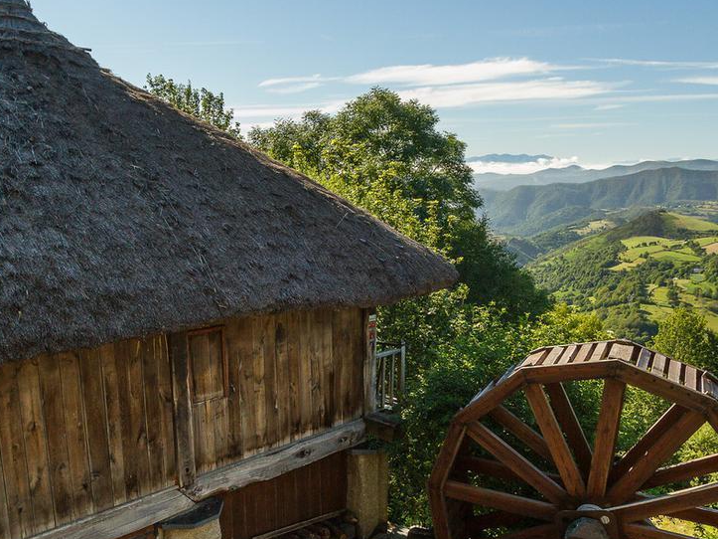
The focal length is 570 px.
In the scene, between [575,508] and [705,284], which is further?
[705,284]

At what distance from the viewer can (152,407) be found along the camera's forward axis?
547 centimetres

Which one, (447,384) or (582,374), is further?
(447,384)

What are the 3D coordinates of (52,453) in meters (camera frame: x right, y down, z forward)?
(-2.65, 1.59, 4.90)

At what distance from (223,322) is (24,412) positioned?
75.6 inches

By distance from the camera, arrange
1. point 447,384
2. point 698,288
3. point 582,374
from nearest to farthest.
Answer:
point 582,374, point 447,384, point 698,288

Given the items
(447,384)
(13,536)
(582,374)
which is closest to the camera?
(13,536)

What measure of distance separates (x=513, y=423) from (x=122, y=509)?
4.20 m

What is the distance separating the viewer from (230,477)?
20.0ft

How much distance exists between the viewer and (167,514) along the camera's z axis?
5.68m

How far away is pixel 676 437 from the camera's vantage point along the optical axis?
564cm

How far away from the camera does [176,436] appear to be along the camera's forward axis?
566cm

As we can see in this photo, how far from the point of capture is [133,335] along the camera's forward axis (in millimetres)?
4651

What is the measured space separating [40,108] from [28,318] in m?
2.60

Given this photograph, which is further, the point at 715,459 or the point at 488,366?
the point at 488,366

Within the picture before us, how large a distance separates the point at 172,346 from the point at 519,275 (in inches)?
906

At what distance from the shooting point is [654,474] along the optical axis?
6.31 meters

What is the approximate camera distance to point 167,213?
5.52m

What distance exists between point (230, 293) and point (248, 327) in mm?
925

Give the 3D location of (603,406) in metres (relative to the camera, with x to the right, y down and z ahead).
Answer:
(2.45, 1.37, 5.84)

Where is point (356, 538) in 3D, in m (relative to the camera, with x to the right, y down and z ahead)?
(-0.05, 3.49, 7.54)

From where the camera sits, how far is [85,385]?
5.02 metres

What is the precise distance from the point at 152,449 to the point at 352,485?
118 inches
